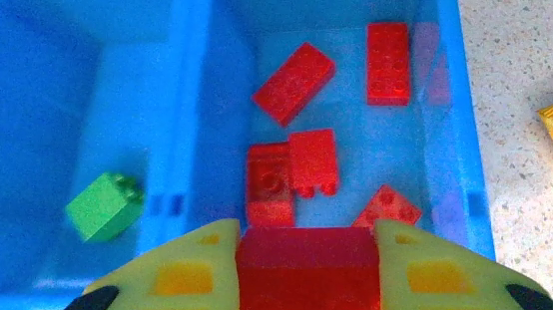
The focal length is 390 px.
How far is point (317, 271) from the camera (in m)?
0.069
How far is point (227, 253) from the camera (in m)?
0.072
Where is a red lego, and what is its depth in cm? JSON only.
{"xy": [305, 285], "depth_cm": 6.9}
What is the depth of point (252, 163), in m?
0.280
